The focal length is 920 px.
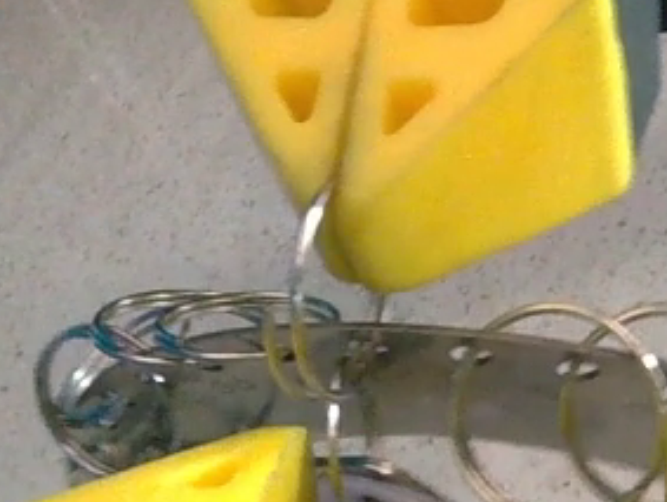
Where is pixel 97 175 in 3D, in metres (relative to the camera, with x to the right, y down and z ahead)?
(-0.141, -0.047, 0.581)

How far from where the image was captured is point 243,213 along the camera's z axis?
1.679ft

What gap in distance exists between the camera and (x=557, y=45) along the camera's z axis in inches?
3.46

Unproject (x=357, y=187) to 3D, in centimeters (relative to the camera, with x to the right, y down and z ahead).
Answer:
(0.2, -0.6, 9.0)

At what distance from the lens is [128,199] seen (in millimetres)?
556

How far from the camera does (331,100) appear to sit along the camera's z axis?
9.4 centimetres

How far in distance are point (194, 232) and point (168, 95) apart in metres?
0.140

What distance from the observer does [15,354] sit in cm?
50.1

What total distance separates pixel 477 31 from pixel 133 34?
2.089 ft

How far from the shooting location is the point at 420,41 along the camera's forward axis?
92mm

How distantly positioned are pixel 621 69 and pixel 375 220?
0.107 ft

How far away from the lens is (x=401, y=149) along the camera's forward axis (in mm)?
89

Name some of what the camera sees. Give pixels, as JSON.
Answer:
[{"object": "curved metal strip", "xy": [500, 366]}]

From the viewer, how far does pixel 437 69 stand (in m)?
0.090
